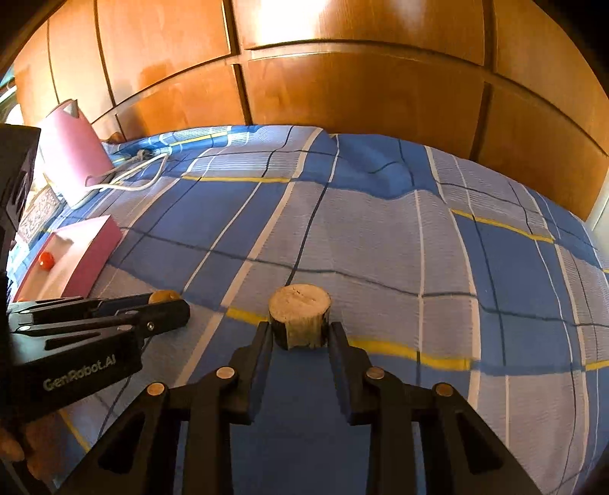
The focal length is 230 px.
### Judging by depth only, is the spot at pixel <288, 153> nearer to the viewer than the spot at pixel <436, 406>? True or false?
False.

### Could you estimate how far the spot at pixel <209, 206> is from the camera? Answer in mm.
234 millimetres.

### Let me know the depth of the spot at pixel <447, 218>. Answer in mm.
173 millimetres.

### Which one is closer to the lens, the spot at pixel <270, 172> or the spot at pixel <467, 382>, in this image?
The spot at pixel <467, 382>.

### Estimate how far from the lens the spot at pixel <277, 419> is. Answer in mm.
103 millimetres.

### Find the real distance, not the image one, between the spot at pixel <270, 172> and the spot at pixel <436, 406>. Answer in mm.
263 millimetres.

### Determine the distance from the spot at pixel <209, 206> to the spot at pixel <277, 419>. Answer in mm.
212 millimetres.

